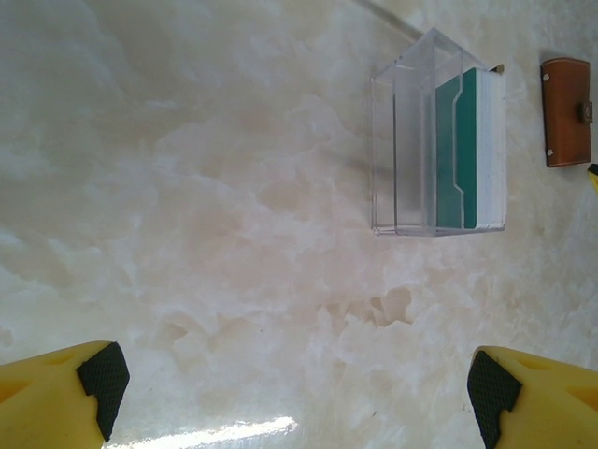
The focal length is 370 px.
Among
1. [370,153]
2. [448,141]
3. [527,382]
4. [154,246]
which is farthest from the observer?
[370,153]

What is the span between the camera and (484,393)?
8.7 centimetres

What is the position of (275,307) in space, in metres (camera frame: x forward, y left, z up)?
(0.205, 0.010, -0.044)

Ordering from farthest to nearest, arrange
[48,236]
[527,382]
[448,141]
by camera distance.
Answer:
[448,141] → [48,236] → [527,382]

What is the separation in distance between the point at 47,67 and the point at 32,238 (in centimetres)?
7.0

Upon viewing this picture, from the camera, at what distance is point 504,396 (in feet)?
0.259

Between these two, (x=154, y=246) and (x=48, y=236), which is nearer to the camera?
(x=48, y=236)

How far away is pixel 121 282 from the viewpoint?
0.164 meters

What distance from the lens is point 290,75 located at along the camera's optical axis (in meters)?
0.210

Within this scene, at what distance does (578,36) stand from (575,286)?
0.281 m

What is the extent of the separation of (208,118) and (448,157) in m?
0.135

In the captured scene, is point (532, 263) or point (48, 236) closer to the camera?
point (48, 236)

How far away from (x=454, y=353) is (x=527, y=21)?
319 mm

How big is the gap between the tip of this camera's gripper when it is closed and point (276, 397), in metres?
0.128

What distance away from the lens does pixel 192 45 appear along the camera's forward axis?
0.589 feet

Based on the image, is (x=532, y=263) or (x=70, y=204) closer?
(x=70, y=204)

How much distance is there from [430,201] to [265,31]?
0.454 feet

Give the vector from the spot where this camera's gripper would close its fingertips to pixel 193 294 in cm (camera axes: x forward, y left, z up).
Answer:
(8.8, 5.0, 0.1)

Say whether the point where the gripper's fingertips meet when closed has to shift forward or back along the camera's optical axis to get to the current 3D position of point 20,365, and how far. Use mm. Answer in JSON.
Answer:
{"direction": "back", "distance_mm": 17}

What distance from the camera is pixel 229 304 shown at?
191 millimetres

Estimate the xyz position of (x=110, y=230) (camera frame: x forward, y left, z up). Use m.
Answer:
(0.161, 0.080, -0.001)

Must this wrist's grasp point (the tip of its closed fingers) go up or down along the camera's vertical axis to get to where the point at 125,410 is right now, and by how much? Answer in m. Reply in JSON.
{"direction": "down", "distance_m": 0.048}

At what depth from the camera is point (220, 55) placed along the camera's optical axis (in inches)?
7.39

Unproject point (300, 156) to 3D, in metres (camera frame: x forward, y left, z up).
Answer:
(0.214, -0.004, 0.041)

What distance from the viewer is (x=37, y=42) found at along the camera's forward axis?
5.77 inches

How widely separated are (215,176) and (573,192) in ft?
1.361

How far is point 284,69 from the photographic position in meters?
0.208
